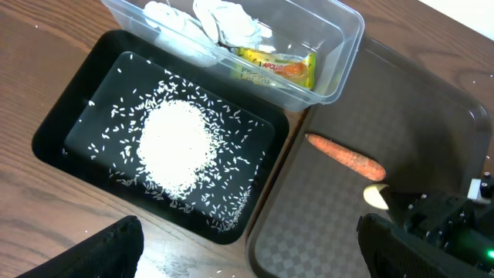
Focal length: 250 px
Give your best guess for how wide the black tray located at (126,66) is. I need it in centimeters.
27.8 centimeters or so.
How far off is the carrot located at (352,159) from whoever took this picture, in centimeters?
The carrot located at (352,159) sits about 37.7 centimeters away.
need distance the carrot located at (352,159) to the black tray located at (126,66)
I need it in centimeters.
Around 35.6 centimeters, point to point.
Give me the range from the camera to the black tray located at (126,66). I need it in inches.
About 13.9 inches from the camera.
